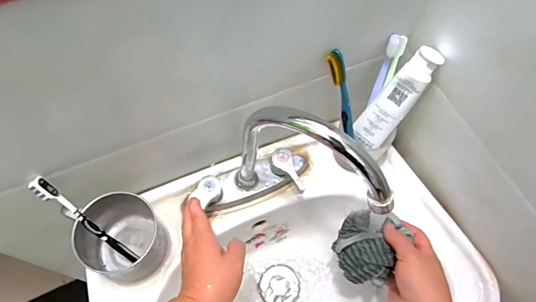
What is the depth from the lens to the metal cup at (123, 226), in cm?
46.8
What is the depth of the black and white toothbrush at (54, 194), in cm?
43.7
